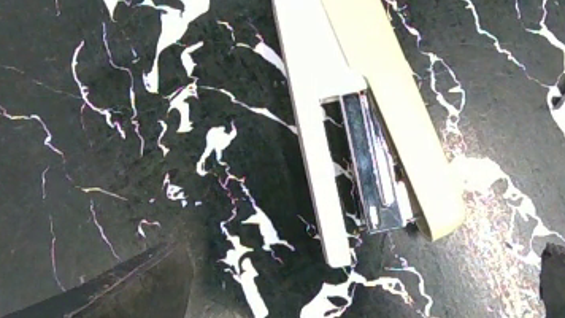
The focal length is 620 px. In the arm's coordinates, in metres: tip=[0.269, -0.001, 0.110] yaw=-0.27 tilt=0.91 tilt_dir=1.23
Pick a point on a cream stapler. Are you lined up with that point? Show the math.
Cream stapler: at (354, 96)
Spot straight below the gripper: (344, 241)
Error right in the image: about 0.002 m
Error up in the image: about 0.052 m
Image right, in the arm's axes = (cos(yaw), sin(yaw)) = (cos(-0.27), sin(-0.27)) = (0.964, -0.267)
Image up, in the arm's axes = (-sin(yaw), cos(yaw)) = (0.267, 0.964)
Move = error right * image right + error up * image up = 0.002 * (0.964, -0.267) + 0.052 * (0.267, 0.964) = (0.016, 0.050) m
New position = tip + move = (0.269, -0.001) + (0.016, 0.050) = (0.285, 0.049) m
Distance to move = sqrt(0.016^2 + 0.050^2) = 0.052 m
Lined up (within 0.02 m)? 0.052 >= 0.02, so no
